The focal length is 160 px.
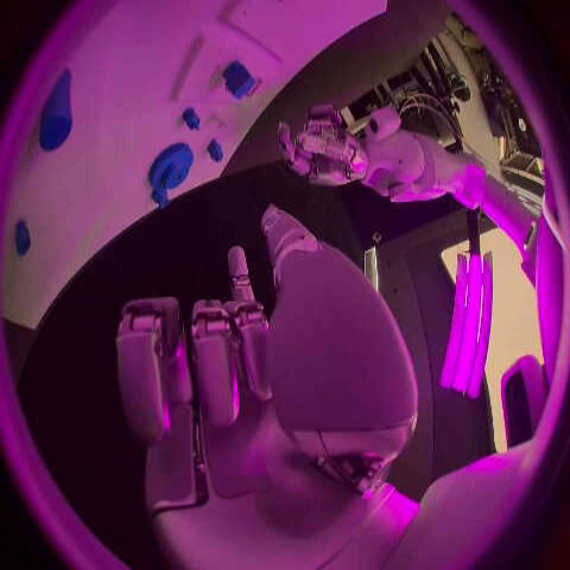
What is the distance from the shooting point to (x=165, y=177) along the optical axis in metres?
0.144

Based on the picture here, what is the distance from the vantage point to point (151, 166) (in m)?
0.125

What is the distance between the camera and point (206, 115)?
13.1cm

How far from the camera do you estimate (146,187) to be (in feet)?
0.468

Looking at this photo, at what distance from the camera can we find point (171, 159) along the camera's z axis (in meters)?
0.132
